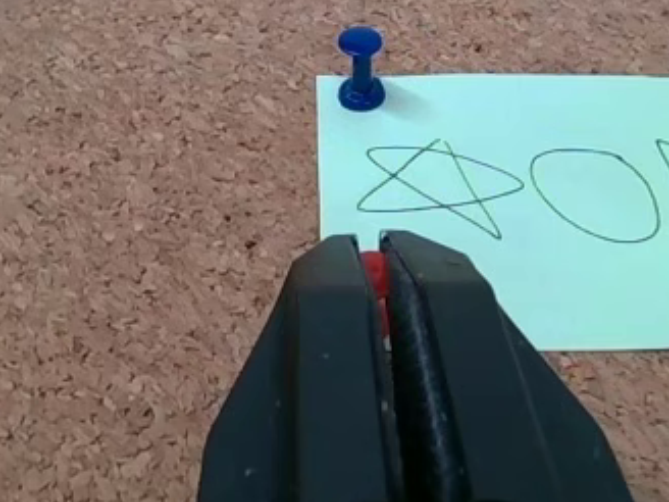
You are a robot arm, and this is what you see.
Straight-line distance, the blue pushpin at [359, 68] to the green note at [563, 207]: 3.8 centimeters.
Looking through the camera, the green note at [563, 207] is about 12.0 centimeters away.
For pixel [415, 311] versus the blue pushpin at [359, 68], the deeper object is the blue pushpin at [359, 68].
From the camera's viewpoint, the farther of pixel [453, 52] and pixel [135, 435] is pixel [453, 52].
